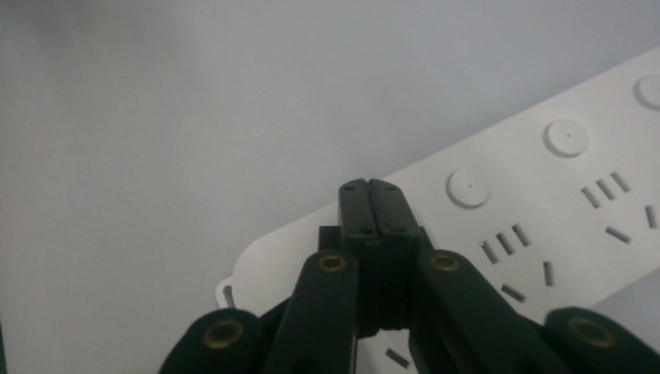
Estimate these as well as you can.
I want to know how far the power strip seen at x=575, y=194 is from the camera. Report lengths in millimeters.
114 mm
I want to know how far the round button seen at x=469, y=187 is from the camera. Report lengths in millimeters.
115 mm
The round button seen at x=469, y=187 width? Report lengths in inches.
0.6 in
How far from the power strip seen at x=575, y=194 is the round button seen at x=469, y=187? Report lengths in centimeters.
3.6 cm
